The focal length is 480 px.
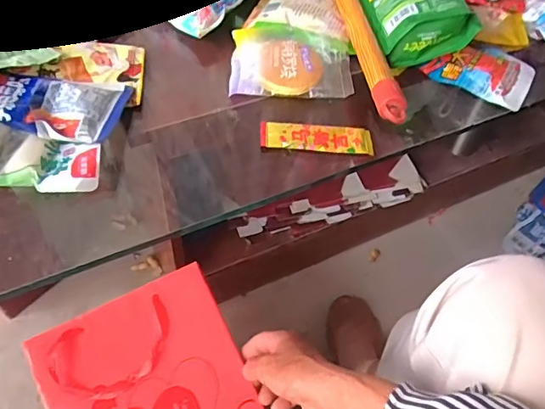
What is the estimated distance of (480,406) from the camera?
32.0cm

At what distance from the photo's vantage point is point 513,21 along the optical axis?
59.9 centimetres

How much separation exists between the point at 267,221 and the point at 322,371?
0.465 m

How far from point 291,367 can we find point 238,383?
0.100 m

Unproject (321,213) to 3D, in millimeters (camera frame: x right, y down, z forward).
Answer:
(87, 16, 865)

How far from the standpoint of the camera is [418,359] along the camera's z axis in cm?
43.3

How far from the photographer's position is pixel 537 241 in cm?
92.8

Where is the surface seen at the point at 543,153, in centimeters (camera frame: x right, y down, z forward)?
(66.0, -12.5, 117.5)

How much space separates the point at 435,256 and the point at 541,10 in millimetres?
579

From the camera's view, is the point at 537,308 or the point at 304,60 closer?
the point at 537,308

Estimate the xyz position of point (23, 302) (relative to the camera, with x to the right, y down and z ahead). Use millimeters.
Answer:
(-436, 172, 846)

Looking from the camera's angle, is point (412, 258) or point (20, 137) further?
point (412, 258)

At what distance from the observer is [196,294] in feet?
1.669

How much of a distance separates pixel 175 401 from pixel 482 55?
50.2 cm

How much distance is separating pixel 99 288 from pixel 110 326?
411 mm

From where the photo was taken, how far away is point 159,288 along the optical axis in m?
0.508

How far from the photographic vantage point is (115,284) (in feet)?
2.893

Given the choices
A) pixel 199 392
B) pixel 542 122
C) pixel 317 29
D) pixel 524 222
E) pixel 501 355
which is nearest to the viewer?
pixel 501 355

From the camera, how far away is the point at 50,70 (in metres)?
0.495

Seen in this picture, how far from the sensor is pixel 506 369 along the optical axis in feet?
1.132

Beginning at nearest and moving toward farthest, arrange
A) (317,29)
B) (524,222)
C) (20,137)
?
(20,137) → (317,29) → (524,222)

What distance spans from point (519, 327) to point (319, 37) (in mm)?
360

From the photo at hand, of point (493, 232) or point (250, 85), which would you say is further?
point (493, 232)
